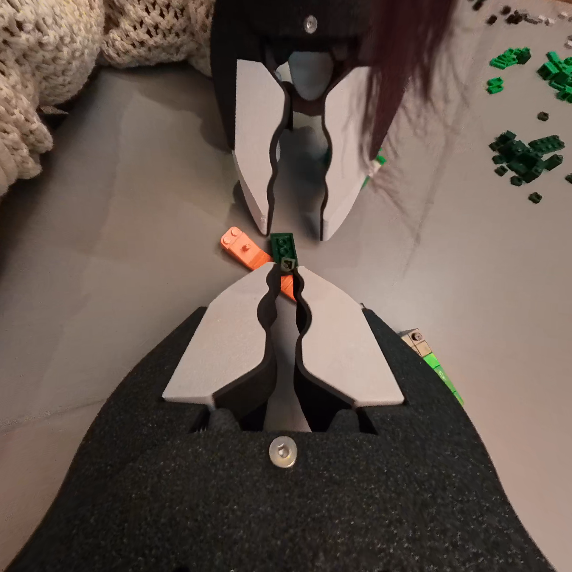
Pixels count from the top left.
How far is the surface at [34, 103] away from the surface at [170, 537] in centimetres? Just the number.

21.5

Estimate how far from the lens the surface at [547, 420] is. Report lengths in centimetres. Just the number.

15.7

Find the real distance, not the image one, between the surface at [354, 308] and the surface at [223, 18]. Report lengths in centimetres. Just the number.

14.9

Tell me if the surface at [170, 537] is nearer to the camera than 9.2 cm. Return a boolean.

True

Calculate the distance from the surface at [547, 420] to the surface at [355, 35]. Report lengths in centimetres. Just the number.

25.0

